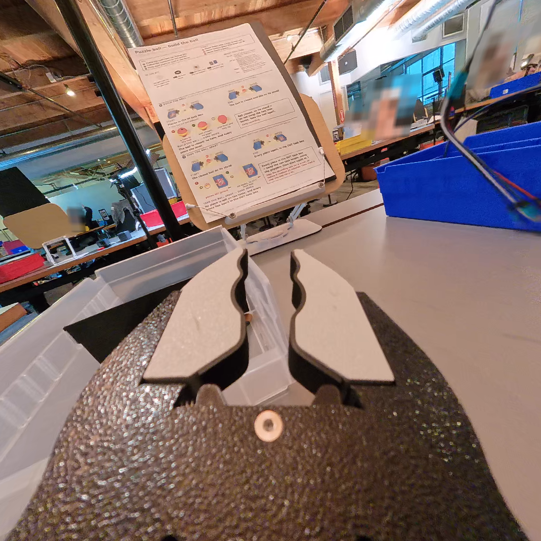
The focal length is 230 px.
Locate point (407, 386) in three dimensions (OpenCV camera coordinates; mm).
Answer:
(36, 31, 60)

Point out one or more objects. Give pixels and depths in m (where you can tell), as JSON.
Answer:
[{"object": "tilted stand", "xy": [234, 132], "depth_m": 0.466}, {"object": "grey table", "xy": [424, 292], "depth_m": 0.245}, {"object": "clear plastic bin", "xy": [164, 263]}, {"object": "blue bin", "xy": [439, 187], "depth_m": 0.358}, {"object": "cable strands", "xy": [480, 164]}]

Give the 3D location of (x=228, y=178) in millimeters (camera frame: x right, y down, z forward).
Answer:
(-83, -181, 447)

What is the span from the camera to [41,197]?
1413 millimetres

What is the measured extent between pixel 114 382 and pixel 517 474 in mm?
185

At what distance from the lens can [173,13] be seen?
2910mm

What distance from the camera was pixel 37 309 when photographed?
75.04 inches

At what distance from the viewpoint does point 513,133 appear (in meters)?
0.403

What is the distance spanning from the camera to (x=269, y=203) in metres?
0.437

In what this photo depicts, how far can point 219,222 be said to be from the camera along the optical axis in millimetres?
435

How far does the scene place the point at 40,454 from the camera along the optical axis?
0.170 m

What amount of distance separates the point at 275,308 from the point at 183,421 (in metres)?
0.101

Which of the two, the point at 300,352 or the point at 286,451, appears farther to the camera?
the point at 300,352

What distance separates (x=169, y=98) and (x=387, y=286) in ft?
1.792

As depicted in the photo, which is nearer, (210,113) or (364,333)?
(364,333)

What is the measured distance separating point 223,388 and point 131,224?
128.37 inches

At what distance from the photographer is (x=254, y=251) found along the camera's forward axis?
52.8 centimetres

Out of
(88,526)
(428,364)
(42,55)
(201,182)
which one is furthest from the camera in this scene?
(42,55)
